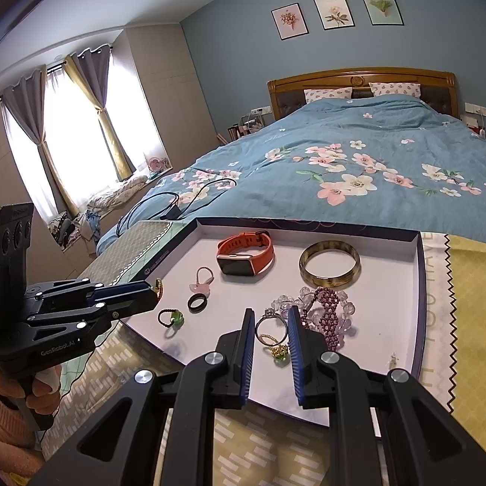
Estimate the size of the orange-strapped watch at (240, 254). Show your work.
Real size ~ 6.2 cm
Endpoints: (216, 257), (273, 251)
Size in the image = sqrt((273 - 216)**2 + (257 - 251)**2) = 57 px
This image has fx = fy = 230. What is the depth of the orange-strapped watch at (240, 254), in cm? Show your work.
Depth = focal length * real size / size in the image = 230 * 6.2 / 57 = 25.0 cm
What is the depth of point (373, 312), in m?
0.175
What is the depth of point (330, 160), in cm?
59.1
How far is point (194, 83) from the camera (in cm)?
209.9
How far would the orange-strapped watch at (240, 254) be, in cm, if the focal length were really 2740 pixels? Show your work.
Depth = focal length * real size / size in the image = 2740 * 6.2 / 57 = 298.0 cm
